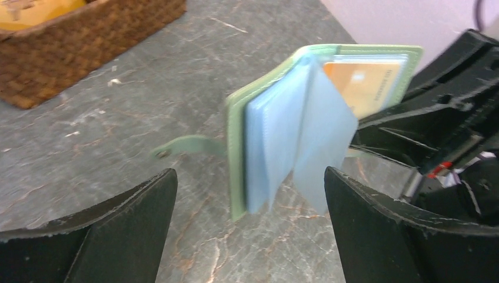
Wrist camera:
Question: Suppose the lens faces north horizontally: is the tan credit card near (x=362, y=81) more to the west or east of the image centre?
Answer: east

Question: To measure how far the tan credit card near (x=362, y=81) is from the gripper, holding the tape's zero end at the gripper, which way would the tape run as seen from the camera, left or right?
Answer: right

